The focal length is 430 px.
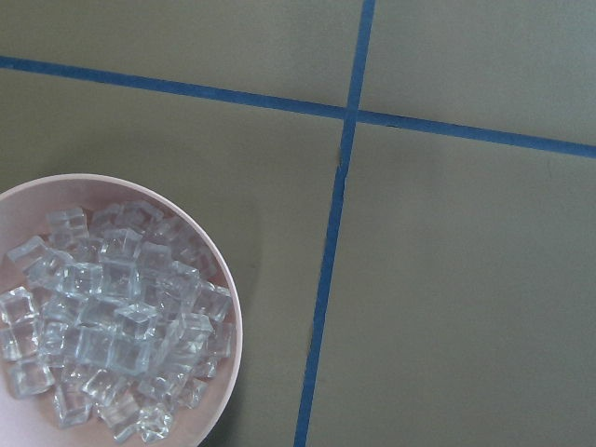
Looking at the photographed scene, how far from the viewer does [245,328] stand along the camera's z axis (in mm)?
365

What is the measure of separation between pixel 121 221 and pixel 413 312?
24.6 centimetres

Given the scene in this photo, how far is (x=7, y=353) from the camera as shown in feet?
1.036

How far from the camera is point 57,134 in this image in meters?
0.363

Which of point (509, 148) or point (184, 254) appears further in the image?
point (509, 148)

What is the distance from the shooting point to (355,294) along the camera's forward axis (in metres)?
0.366

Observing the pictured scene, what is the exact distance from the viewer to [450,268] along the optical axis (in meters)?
0.366

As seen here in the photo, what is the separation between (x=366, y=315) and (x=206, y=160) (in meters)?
0.189

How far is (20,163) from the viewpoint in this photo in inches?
14.29

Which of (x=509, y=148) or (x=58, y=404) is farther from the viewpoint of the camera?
(x=509, y=148)

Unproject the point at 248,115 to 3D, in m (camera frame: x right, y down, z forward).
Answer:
(-0.043, -0.091, 0.364)

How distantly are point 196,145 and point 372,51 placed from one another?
16.9 cm

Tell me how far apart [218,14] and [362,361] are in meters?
0.319

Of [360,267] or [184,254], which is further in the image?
[360,267]

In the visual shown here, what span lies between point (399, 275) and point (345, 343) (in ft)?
0.240

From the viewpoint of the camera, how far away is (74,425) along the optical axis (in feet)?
1.046

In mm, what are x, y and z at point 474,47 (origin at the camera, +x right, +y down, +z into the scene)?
(149, -148, 365)

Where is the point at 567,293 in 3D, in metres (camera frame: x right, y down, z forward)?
(0.229, 0.061, 0.367)

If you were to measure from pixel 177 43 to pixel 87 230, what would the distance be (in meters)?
0.172

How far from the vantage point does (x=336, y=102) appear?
1.195 ft

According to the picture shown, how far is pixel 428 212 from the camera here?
1.199 feet
